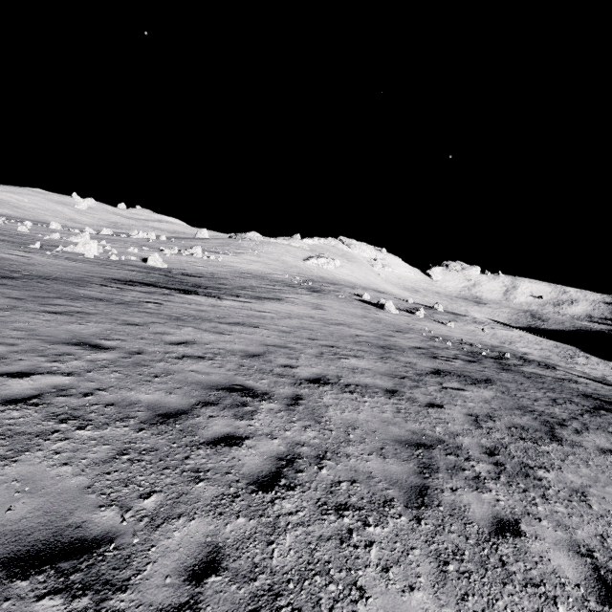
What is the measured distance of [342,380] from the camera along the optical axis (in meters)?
8.68

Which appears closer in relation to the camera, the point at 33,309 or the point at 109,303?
the point at 33,309

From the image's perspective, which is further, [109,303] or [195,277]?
[195,277]

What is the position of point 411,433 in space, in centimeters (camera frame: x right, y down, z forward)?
(220, 265, 636)

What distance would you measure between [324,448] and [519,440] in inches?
203

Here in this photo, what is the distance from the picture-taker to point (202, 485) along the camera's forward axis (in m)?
3.81

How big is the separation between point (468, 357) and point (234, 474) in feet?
51.3

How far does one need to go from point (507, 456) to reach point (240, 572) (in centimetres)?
584

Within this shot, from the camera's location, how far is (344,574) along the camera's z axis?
121 inches

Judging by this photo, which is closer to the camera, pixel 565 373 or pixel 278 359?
pixel 278 359

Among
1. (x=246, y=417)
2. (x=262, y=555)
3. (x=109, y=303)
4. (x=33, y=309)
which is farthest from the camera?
(x=109, y=303)

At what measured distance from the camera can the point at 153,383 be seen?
616 cm

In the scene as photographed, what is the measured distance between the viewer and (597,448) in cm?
763

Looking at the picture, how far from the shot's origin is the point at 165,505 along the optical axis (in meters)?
3.42

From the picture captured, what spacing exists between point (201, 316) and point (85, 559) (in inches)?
414

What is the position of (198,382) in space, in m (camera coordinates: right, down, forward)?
(-2.34, 1.65, 6.66)

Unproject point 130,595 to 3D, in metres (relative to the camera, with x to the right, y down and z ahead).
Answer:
(-1.44, 2.38, 2.52)

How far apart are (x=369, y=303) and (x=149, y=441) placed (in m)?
33.3

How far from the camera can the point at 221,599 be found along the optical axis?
8.61ft

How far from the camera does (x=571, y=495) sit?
209 inches

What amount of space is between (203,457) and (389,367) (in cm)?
797

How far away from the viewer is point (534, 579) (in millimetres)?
3461

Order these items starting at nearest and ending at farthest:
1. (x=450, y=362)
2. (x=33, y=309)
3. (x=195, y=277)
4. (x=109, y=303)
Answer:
(x=33, y=309), (x=109, y=303), (x=450, y=362), (x=195, y=277)
